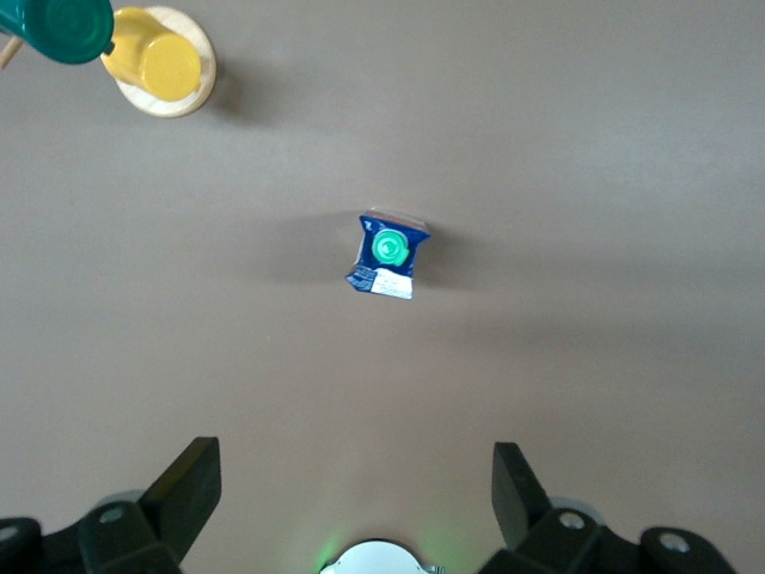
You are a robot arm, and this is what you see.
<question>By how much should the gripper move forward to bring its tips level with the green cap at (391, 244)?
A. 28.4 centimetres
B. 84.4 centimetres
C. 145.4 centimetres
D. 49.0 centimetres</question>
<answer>A</answer>
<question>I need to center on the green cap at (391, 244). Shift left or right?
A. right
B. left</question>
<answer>A</answer>
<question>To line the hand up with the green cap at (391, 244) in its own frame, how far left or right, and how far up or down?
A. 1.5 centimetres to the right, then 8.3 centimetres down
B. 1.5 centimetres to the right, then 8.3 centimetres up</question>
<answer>B</answer>
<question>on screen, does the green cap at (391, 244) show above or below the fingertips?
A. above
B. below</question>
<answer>A</answer>
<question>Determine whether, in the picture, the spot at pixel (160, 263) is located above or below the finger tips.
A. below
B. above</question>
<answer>B</answer>
